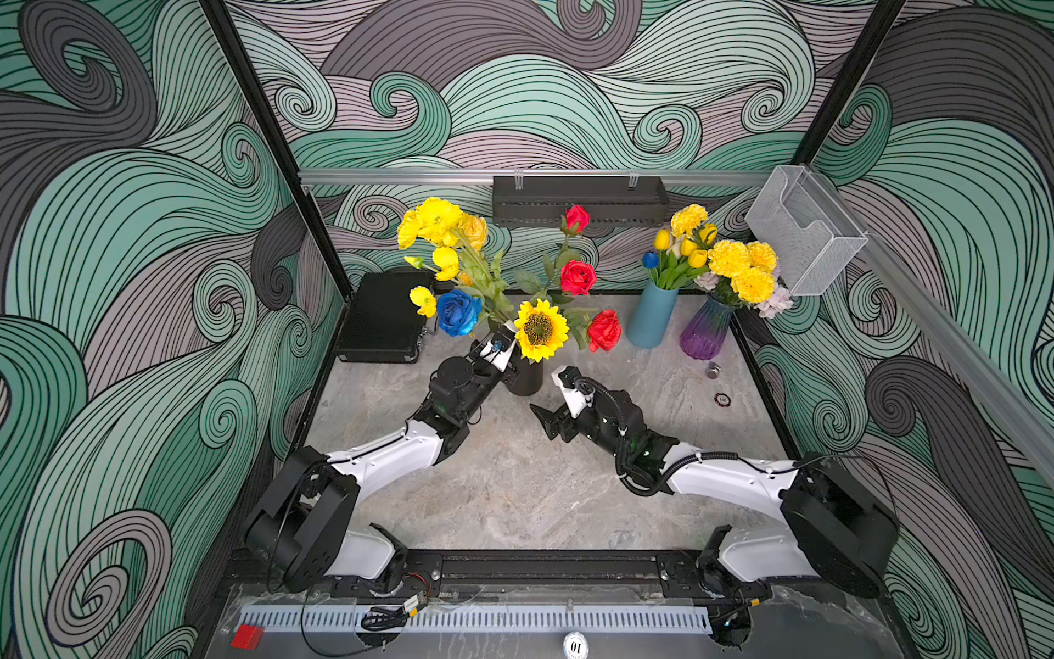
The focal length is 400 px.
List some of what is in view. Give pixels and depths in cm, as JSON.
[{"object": "yellow tulip bouquet", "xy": [669, 264], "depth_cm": 89.1}, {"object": "teal ceramic vase", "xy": [650, 320], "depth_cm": 104.1}]
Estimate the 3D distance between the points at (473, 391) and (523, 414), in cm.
35.7
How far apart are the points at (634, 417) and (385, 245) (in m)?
0.879
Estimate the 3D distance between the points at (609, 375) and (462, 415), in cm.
49.7
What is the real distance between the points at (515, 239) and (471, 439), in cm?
55.9
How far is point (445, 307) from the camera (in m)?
0.600
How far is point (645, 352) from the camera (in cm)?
109.2
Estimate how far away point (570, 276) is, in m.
0.625
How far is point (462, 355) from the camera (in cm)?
109.3
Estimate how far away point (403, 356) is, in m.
1.030
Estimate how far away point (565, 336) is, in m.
0.641
